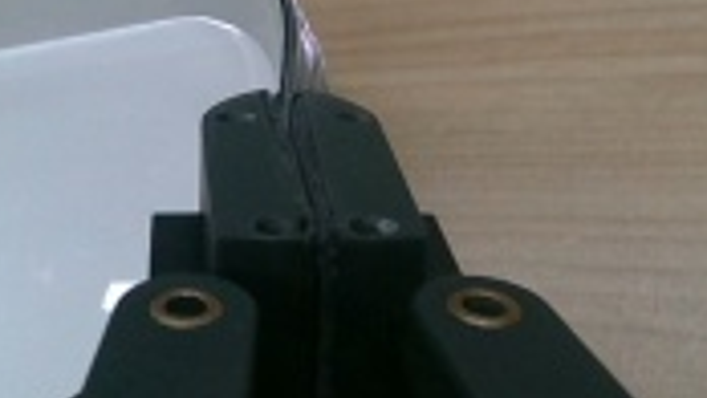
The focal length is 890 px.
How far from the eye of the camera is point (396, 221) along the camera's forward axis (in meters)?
0.08

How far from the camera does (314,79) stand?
133 mm

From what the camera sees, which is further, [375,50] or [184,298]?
[375,50]

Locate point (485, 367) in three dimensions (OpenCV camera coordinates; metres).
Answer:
(0.009, 0.012, 0.069)

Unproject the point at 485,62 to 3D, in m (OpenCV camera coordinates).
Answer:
(0.022, -0.023, 0.155)

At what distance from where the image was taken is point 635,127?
143mm

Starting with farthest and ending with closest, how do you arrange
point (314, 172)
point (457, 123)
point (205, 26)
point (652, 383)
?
1. point (205, 26)
2. point (457, 123)
3. point (652, 383)
4. point (314, 172)

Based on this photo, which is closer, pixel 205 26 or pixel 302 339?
pixel 302 339

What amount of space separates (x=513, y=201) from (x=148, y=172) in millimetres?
64

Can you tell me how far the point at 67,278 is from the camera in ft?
0.50

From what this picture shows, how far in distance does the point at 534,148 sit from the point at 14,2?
107 millimetres

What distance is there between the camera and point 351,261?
0.08 meters

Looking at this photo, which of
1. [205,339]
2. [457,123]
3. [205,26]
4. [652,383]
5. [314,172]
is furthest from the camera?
[205,26]

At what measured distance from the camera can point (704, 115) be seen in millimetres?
141

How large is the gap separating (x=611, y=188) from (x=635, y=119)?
1.2 cm

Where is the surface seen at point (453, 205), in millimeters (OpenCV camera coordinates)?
(15, 1, 145)

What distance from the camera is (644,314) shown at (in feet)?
0.43

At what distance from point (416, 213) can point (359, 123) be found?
2.1 centimetres

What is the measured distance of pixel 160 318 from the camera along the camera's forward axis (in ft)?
0.23

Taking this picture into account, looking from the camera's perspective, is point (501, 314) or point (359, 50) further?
point (359, 50)

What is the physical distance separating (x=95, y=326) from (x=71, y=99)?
0.05m

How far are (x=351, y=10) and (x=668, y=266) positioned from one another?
0.234 ft

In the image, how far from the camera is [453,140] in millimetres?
150
